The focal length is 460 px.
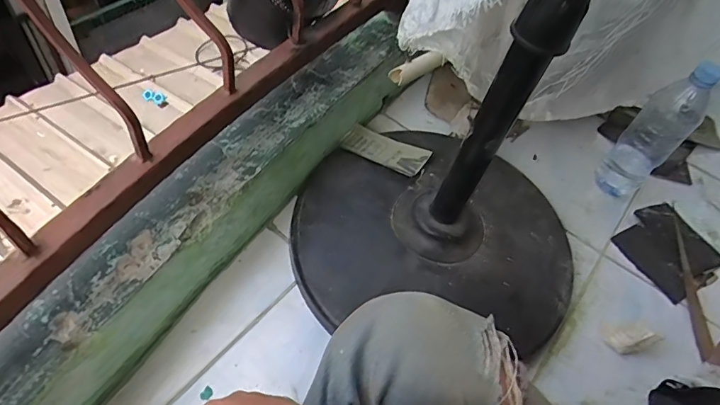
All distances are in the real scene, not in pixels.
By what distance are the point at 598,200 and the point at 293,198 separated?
503 millimetres

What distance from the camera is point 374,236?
0.60 meters

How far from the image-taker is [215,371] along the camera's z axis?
20.62 inches

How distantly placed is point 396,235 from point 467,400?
0.29 metres

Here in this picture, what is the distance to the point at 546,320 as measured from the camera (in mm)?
585

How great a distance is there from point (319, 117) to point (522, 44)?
306 mm

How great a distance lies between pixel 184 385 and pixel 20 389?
6.44 inches

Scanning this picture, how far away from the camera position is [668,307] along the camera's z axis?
66.3 cm

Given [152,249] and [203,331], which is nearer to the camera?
[152,249]

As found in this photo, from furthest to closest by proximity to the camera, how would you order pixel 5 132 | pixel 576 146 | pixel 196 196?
pixel 5 132
pixel 576 146
pixel 196 196

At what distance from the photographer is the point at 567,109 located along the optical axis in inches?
29.98

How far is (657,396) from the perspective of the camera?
0.56m

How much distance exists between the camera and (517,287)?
0.59 m

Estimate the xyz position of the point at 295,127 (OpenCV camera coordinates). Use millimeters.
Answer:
(-85, -98, 601)

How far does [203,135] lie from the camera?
0.51m

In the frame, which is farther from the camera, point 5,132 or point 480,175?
point 5,132

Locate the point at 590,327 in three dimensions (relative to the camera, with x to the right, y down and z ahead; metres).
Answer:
(0.312, 0.169, 0.622)

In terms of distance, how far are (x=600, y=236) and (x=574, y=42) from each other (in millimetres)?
300

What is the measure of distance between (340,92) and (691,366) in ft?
1.93

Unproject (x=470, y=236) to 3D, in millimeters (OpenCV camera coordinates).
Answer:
(146, 45, 604)

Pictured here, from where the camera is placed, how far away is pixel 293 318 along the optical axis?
570 mm

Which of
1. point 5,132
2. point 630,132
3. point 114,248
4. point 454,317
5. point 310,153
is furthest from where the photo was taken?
point 5,132
